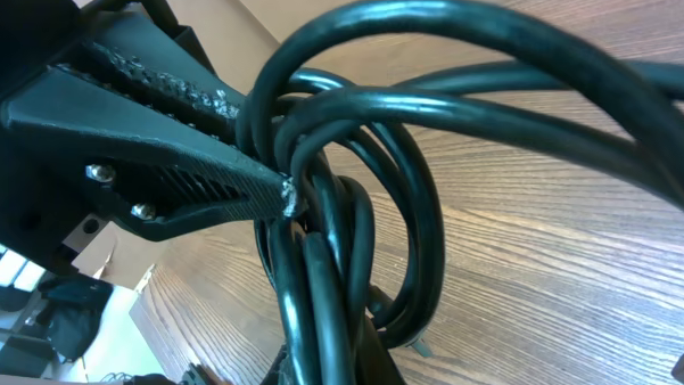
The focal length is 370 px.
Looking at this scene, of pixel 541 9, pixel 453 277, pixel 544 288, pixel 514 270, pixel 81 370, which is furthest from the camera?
pixel 81 370

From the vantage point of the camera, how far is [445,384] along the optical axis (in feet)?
1.192

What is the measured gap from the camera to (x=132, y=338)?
253.5 centimetres

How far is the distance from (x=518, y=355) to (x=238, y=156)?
345 millimetres

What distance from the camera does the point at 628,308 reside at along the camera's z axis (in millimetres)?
302

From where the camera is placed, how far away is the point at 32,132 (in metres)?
0.092

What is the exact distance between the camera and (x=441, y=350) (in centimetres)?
38.3

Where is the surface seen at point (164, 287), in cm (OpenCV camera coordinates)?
(-40.8, 21.9, 84.9)

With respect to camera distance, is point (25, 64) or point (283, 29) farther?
point (283, 29)

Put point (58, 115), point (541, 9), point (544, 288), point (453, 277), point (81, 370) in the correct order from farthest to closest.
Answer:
point (81, 370) > point (541, 9) > point (453, 277) > point (544, 288) > point (58, 115)

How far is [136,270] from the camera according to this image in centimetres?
91.4

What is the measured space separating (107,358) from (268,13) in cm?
277.1

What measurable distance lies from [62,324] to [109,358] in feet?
2.099

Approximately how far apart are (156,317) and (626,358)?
82.8 cm

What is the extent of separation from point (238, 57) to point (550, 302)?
97.8 cm

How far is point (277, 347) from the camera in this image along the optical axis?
0.532 m

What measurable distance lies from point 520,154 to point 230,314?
20.61 inches

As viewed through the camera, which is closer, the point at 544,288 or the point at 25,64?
the point at 25,64

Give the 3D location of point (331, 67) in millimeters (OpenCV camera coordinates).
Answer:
(-24, -293, 872)

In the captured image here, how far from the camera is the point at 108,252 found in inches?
34.23

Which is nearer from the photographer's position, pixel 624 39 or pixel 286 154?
pixel 286 154

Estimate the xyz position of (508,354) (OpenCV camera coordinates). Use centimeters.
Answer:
(15.6, 15.3, 34.1)

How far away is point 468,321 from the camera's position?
38.1 centimetres
